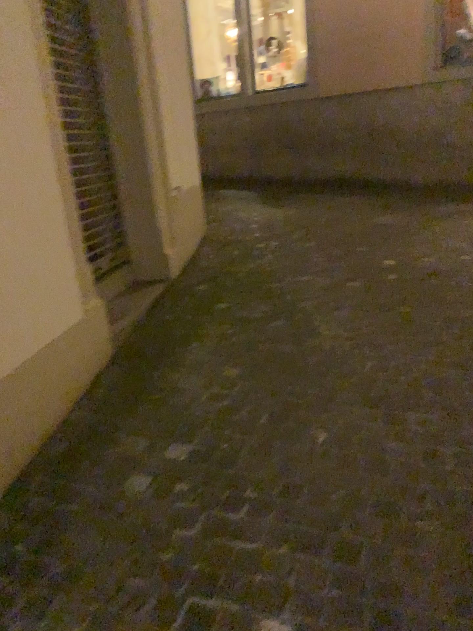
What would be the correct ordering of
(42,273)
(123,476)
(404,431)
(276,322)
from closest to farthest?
(123,476), (404,431), (42,273), (276,322)

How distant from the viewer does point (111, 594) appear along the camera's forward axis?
1481mm

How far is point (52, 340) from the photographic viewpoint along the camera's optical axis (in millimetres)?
2312

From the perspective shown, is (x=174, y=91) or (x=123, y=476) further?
(x=174, y=91)

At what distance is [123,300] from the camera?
139 inches

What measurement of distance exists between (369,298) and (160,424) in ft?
5.62

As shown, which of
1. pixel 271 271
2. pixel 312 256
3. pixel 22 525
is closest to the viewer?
pixel 22 525

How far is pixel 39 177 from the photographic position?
7.37 feet

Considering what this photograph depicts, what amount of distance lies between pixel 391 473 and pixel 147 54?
3332 mm

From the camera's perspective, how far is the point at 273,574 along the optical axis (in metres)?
1.51

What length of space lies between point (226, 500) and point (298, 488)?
0.25 metres

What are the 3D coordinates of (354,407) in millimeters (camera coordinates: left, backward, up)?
(-511, -2256, -420)

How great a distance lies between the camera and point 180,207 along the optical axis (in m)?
4.40

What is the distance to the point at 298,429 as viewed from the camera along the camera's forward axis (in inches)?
84.2

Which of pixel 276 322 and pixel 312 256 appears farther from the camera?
pixel 312 256

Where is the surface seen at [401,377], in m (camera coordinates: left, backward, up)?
(-0.77, -2.45, -0.32)

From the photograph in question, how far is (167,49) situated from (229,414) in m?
3.08

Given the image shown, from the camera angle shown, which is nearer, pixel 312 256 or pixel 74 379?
pixel 74 379

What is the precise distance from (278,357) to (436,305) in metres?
1.13

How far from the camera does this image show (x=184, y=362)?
2.72 metres

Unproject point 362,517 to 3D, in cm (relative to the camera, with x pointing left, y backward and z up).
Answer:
(-40, -168, -67)

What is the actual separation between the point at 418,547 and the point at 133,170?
3057 millimetres

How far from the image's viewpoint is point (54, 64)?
3270mm
